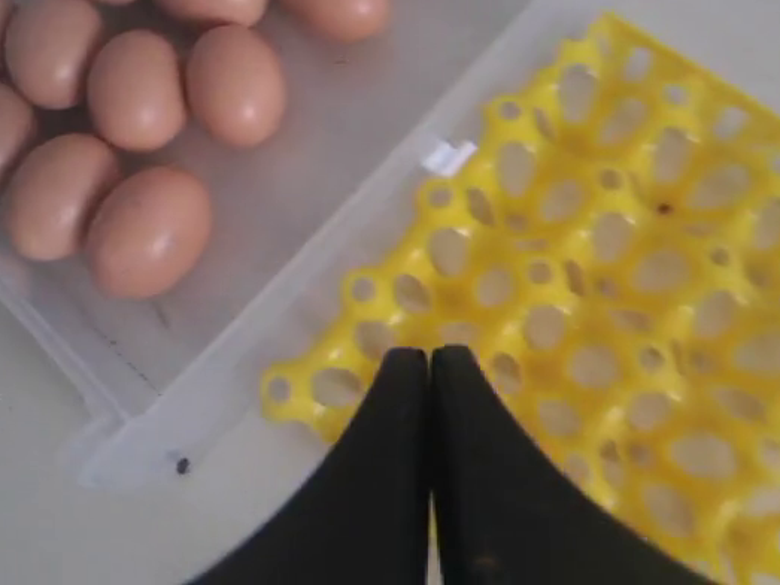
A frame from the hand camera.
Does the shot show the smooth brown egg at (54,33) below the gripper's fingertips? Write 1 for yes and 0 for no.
0
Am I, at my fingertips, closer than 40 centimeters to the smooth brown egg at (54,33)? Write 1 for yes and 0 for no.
1
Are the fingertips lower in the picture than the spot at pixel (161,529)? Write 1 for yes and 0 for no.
0
